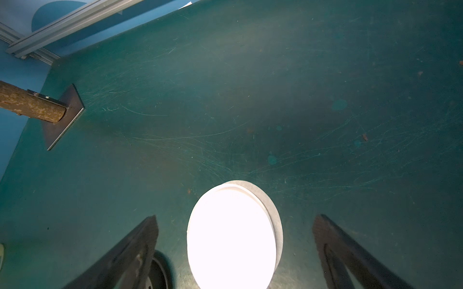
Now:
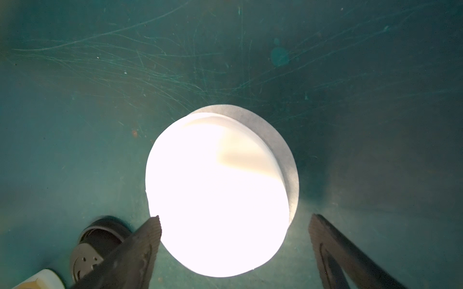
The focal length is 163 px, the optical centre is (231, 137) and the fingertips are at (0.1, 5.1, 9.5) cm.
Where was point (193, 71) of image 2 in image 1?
[228, 161]
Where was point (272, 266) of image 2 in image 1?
out of view
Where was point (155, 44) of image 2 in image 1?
[211, 145]
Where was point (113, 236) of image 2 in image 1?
[159, 268]
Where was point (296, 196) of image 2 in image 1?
[281, 243]
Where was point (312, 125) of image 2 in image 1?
[289, 197]
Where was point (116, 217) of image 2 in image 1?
[161, 252]
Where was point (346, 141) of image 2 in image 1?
[307, 209]
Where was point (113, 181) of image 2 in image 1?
[167, 223]
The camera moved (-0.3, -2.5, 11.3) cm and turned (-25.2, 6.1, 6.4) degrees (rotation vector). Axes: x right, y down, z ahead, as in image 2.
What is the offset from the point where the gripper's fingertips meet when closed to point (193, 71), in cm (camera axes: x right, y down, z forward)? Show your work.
In image 1: (228, 161)
Lens distortion: small, but non-square pixels can throw off triangulation
Depth ~ 13.2 cm
Right of the camera ~ -3.1 cm
Down from the camera ~ -5.0 cm
Offset = (right, down, depth) - fingertips = (-3.1, -5.0, 13.2) - (0.1, 5.1, 9.5) = (-3.2, -10.1, 3.7) cm
Between the fingers? no
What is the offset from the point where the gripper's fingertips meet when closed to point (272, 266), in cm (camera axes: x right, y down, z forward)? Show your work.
In image 1: out of view, so can't triangulate
Depth ~ 13.4 cm
Right of the camera ~ 3.4 cm
Down from the camera ~ 10.0 cm
Offset = (right, down, depth) - fingertips = (3.4, 10.0, 13.4) - (0.1, 5.1, 9.5) = (3.3, 4.9, 3.9) cm
Between the fingers? no
